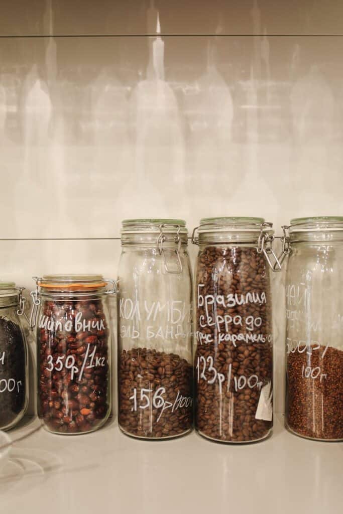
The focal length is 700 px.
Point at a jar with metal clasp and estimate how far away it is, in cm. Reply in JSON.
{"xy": [154, 330], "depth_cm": 94.5}
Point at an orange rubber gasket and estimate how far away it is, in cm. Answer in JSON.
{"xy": [73, 285], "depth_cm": 93.7}
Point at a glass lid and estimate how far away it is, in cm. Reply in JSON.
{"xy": [231, 229], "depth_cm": 93.3}
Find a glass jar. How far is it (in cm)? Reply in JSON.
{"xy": [234, 328], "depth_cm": 90.5}
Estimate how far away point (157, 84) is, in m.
1.04
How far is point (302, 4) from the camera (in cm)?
103.1
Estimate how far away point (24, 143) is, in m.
1.04
